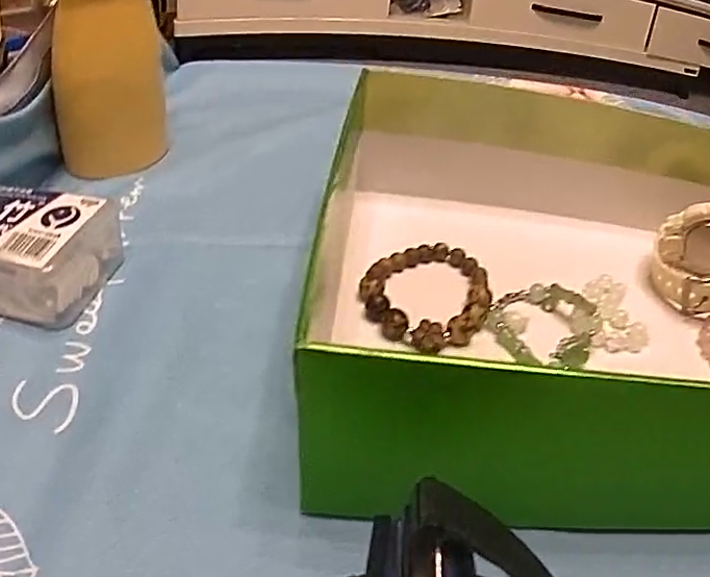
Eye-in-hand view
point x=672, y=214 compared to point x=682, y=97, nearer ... point x=672, y=214
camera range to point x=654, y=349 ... 26.6 centimetres
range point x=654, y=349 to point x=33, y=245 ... 27.7 centimetres
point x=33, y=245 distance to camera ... 25.0 centimetres
